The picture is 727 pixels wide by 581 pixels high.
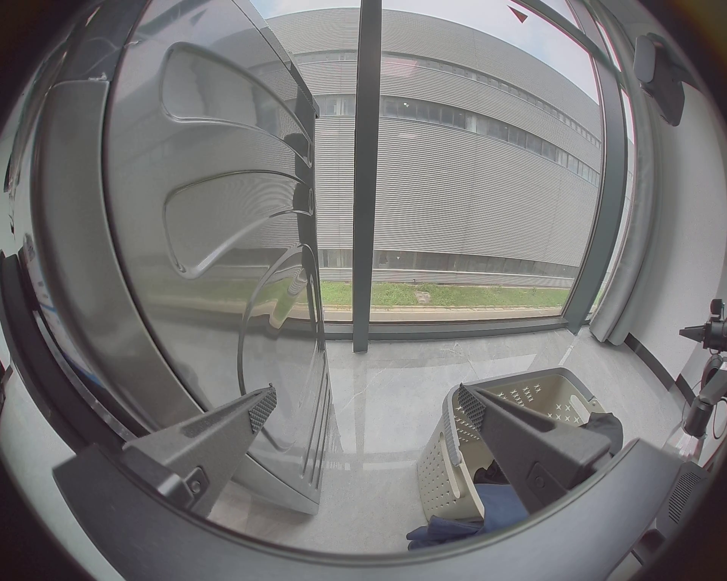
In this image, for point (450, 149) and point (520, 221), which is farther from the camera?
point (520, 221)

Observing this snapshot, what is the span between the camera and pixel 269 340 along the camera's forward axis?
18.5cm

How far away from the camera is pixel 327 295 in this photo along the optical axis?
907 millimetres

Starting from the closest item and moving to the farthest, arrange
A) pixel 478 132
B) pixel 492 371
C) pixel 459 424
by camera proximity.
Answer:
pixel 459 424
pixel 478 132
pixel 492 371

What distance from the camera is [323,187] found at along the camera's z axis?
681mm

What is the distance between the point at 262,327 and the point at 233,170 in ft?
0.437

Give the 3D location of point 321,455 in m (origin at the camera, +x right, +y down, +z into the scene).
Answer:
(-0.108, 0.433, 0.414)

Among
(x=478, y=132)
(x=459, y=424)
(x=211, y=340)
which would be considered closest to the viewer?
(x=211, y=340)

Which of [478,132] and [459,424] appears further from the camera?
[478,132]

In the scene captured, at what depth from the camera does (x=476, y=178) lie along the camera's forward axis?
68.5cm

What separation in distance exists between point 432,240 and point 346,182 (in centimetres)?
43.0

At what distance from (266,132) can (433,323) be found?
1.025 m

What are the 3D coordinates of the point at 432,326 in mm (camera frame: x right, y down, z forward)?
(361, 189, 976)

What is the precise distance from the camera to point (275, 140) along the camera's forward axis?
0.537 ft

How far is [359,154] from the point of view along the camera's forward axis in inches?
20.58

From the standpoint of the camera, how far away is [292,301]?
10.04 inches

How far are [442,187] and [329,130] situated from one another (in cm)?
48.1

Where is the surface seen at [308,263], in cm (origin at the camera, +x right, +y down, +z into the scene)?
(-9.3, -4.5, 32.8)

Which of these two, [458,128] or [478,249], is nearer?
[458,128]

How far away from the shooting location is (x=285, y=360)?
0.225 metres

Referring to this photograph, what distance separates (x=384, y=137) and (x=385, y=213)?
0.298 m

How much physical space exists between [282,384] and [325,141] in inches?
29.51

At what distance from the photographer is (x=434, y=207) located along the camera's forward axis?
74.7 cm
